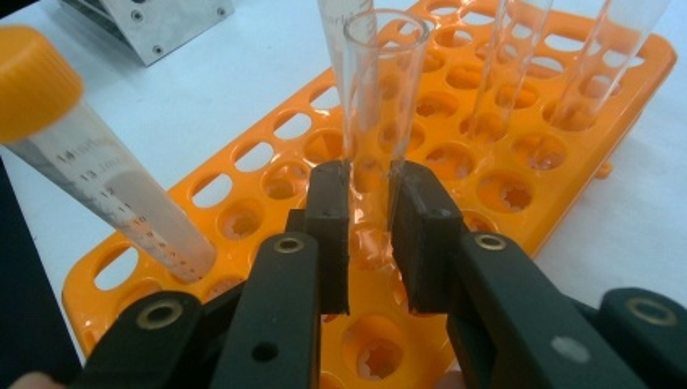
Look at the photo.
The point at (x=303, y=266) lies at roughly 2.6 inches from the camera.
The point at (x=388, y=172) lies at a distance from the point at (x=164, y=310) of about 2.0 inches.
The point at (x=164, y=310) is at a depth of 2.4 inches.
